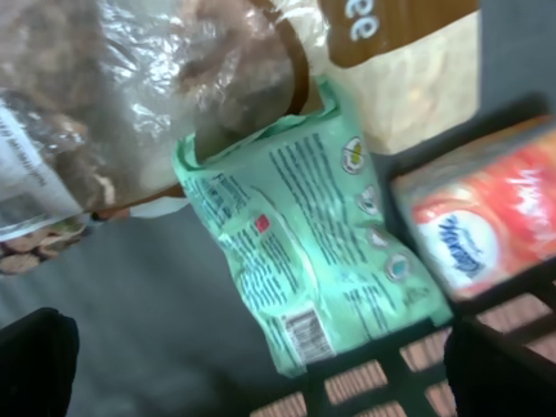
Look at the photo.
Q1. How far away from the viewer does the barcode label @ (303,326) sit?
A1. Roughly 17.7 centimetres.

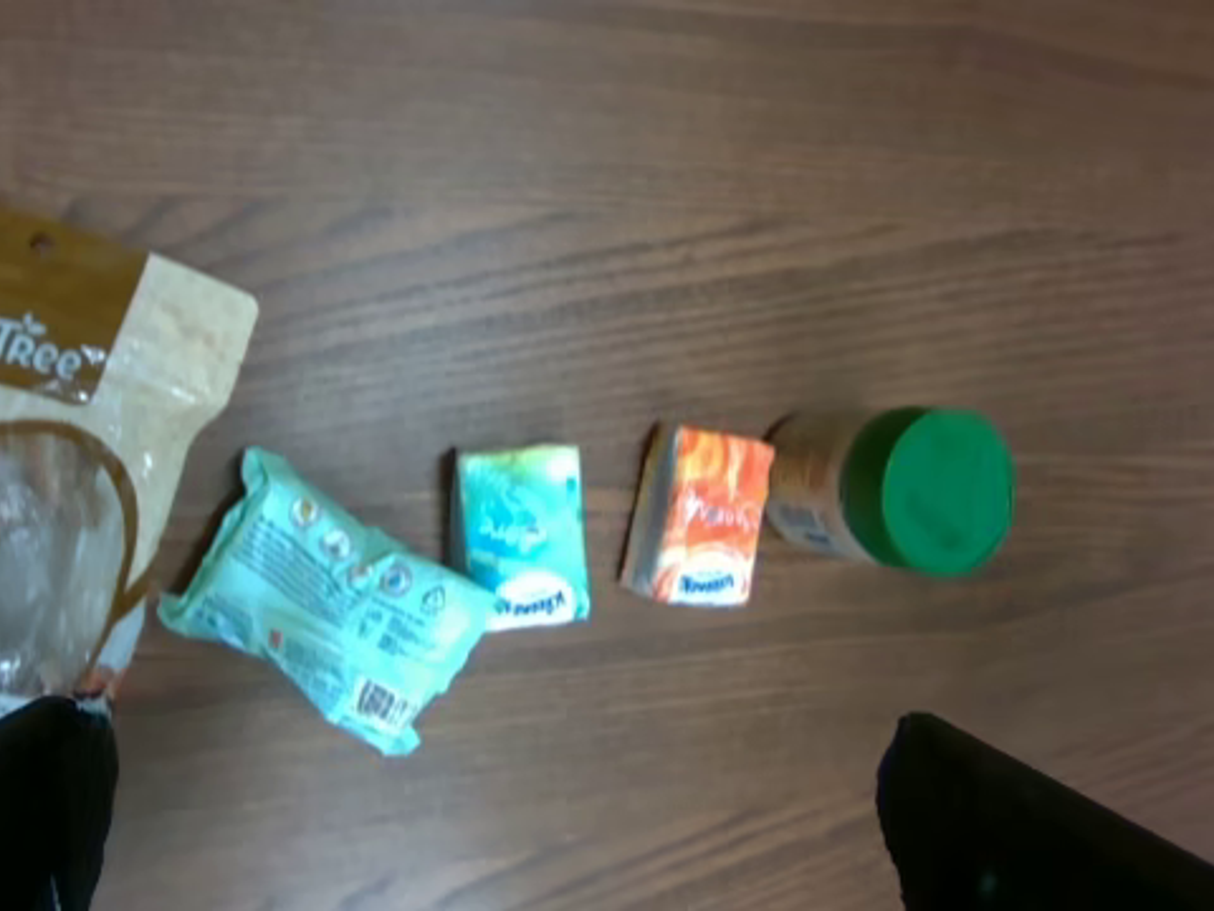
Q2. How far away from the viewer does the orange-red packet @ (701,492) sit?
A2. Roughly 35.0 centimetres.

